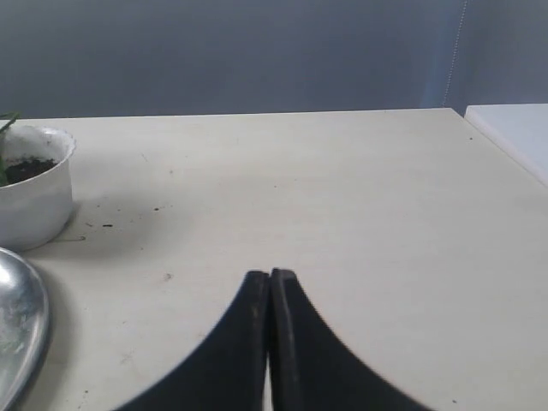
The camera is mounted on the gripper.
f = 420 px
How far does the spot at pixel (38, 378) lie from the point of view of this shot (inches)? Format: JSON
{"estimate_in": 11.5}
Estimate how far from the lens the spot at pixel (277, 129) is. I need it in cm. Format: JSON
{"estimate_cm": 63.1}
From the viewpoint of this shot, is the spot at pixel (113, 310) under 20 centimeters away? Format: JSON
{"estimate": false}
